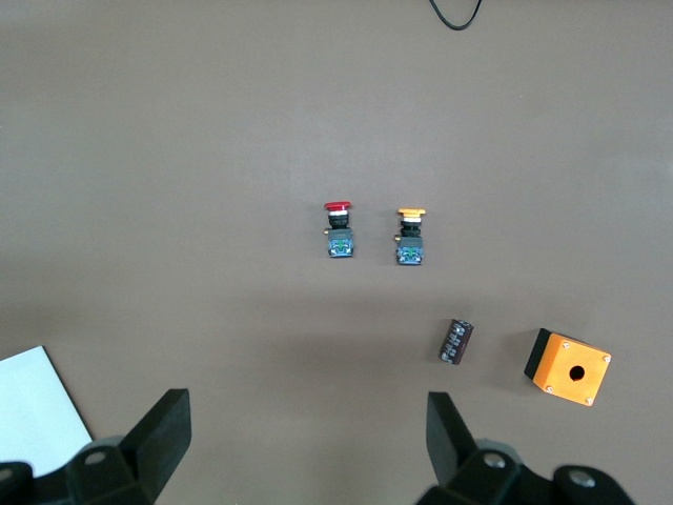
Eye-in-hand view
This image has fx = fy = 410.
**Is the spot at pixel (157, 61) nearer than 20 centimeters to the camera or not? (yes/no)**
no

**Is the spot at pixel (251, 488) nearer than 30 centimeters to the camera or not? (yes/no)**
no

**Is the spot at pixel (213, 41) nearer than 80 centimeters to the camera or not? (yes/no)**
yes

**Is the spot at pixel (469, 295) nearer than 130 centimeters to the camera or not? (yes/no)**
yes

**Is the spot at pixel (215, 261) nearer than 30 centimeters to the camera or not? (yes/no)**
no

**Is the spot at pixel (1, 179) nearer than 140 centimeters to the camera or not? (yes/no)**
yes

